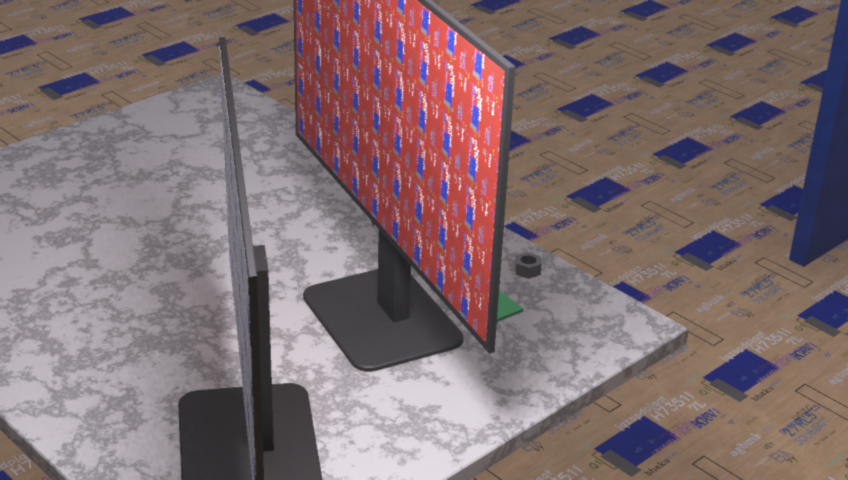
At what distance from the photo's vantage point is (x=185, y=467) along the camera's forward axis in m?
1.742

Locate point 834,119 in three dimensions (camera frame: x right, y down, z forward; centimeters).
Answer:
(95.7, -28.1, 330.7)

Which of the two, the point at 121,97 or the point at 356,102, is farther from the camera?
the point at 121,97

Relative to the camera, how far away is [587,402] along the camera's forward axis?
6.322ft

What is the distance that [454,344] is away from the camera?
6.490 ft

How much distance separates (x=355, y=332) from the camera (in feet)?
6.540

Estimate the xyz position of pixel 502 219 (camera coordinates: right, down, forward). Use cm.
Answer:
(9.0, -2.4, 163.0)

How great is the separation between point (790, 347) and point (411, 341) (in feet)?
5.001

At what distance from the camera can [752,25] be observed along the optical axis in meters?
4.815

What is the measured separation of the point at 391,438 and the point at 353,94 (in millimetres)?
473

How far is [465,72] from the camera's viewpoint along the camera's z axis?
1621 millimetres

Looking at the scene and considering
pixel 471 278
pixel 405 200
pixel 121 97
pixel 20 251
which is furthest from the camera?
pixel 121 97

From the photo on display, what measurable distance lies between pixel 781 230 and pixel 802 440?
854 millimetres

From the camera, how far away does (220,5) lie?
4.810m

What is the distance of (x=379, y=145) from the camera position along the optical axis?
189.7cm

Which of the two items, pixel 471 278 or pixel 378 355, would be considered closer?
pixel 471 278

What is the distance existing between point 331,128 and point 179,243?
1.087 feet
